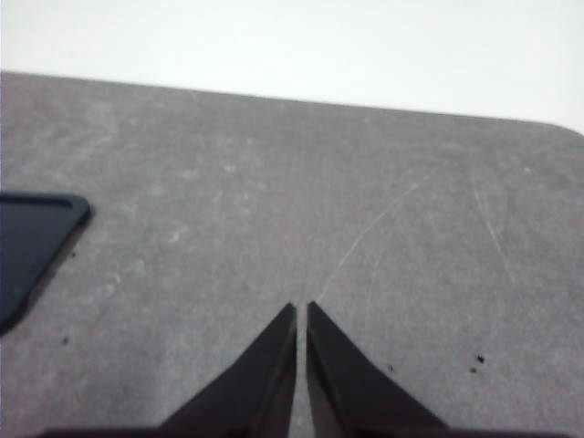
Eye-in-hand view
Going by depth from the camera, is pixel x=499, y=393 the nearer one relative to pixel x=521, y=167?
yes

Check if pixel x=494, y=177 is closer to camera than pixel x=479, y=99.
yes

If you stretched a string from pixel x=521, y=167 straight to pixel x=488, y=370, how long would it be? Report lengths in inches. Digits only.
14.5

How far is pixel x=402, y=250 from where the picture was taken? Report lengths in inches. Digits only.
14.1

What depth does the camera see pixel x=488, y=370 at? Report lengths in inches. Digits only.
10.3

